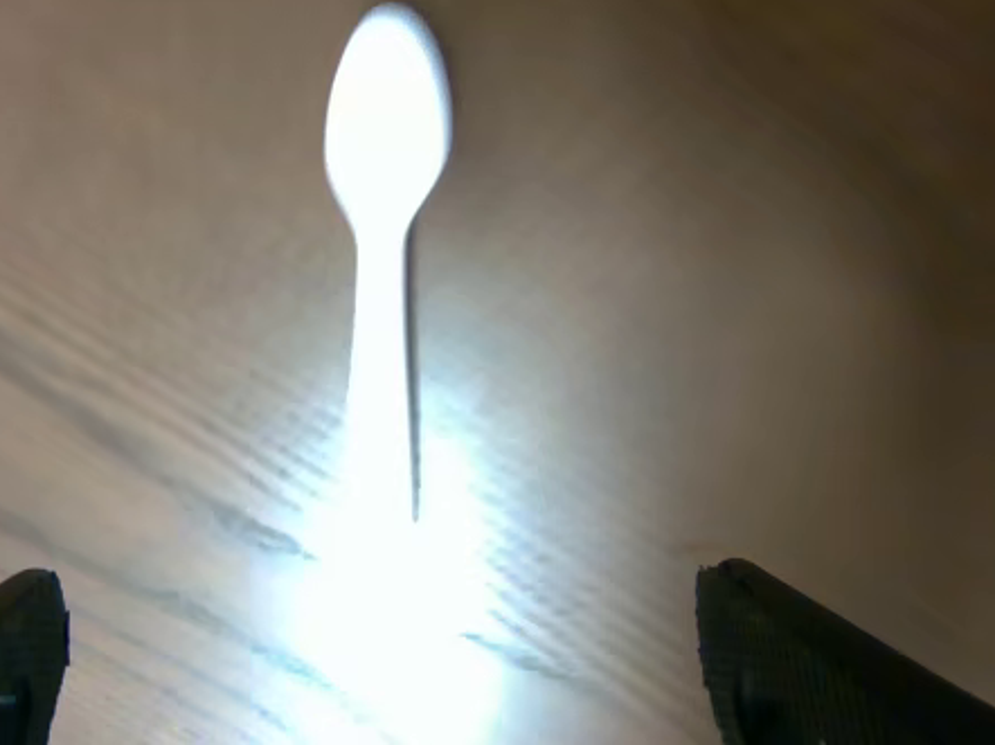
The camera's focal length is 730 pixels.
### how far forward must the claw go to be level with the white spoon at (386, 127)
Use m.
0.136 m.

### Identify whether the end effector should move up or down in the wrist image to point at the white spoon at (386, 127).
Up.

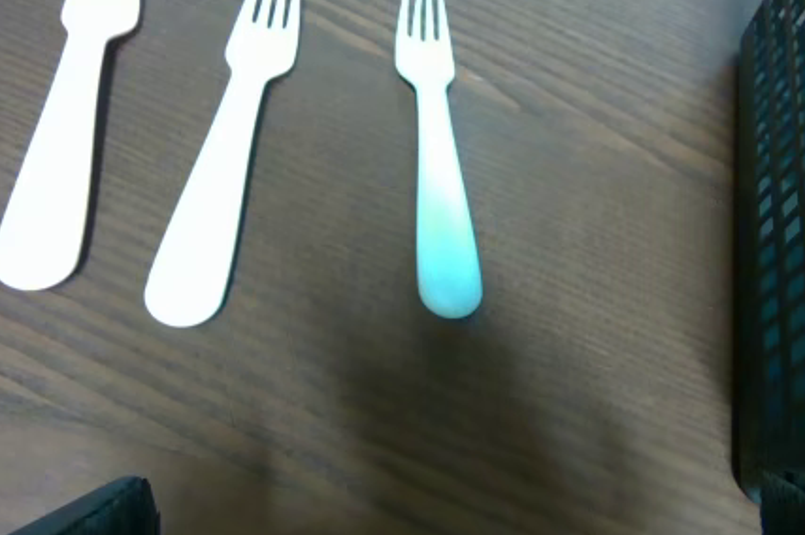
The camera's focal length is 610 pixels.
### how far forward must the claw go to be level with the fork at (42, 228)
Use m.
0.106 m.

